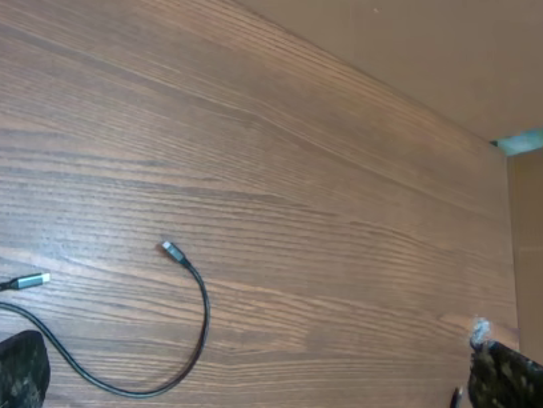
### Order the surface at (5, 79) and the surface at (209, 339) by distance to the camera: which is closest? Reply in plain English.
The surface at (5, 79) is closest.

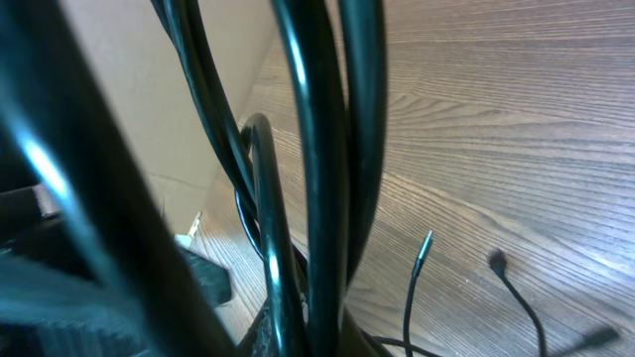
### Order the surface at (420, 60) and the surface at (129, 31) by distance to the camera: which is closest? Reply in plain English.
The surface at (420, 60) is closest.

